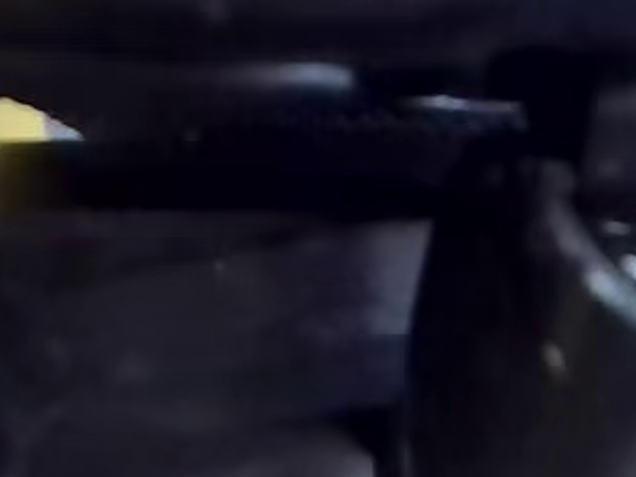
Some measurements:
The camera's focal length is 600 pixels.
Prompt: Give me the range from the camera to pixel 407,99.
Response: About 2.6 in

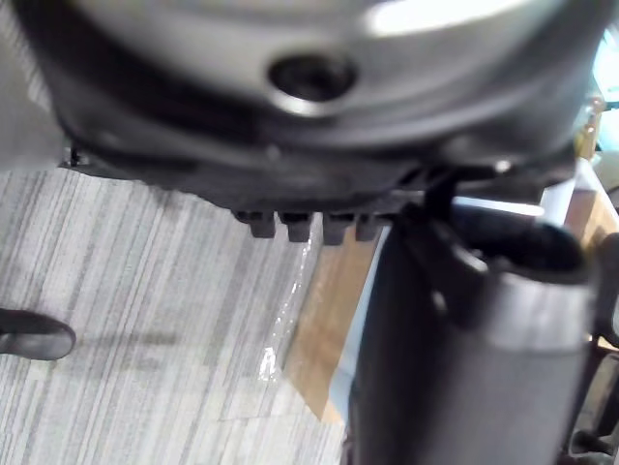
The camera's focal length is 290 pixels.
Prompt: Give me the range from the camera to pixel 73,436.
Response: About 22.9 in

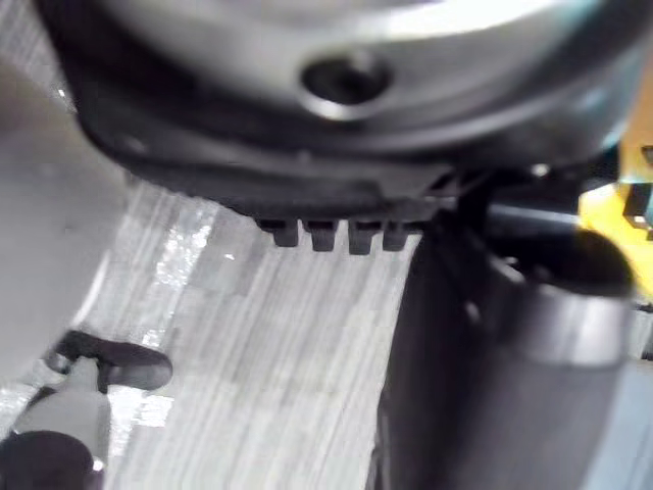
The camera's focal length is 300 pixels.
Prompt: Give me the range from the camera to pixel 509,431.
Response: About 1.9 in

